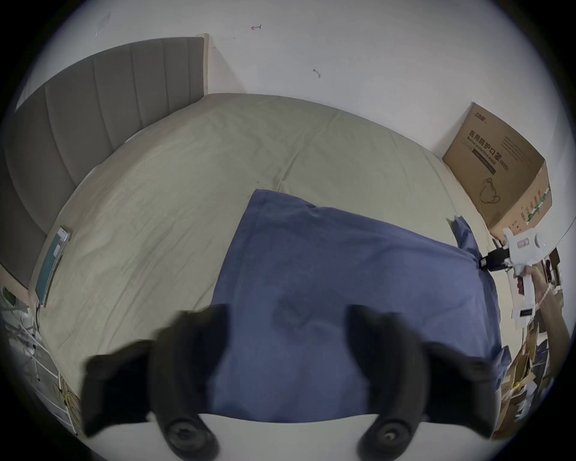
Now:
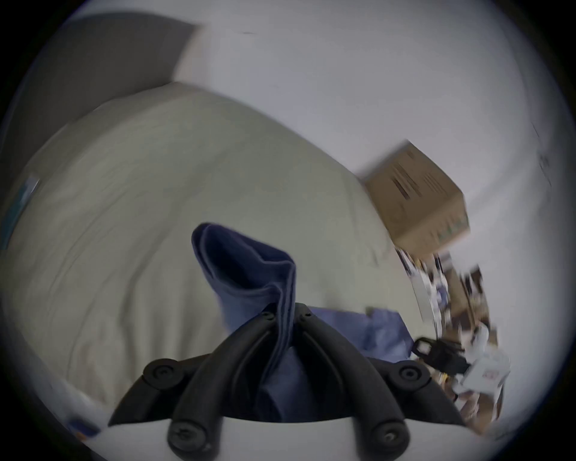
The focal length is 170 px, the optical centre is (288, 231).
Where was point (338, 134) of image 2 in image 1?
[405, 108]
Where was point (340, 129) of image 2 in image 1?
[405, 102]
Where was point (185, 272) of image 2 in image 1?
[276, 341]
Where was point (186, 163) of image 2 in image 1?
[247, 169]
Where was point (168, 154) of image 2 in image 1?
[221, 163]
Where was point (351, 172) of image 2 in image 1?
[428, 150]
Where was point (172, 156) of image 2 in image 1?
[227, 164]
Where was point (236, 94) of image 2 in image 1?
[281, 87]
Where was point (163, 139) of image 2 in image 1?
[210, 147]
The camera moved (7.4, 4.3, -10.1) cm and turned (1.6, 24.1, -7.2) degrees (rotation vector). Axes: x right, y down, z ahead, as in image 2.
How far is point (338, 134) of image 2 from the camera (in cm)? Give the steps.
In image 1: (405, 108)
Lens distortion: too large to triangulate
Estimated depth ≈ 94.2 cm
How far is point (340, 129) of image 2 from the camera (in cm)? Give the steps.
In image 1: (405, 102)
Lens distortion: too large to triangulate
Estimated depth ≈ 91.6 cm
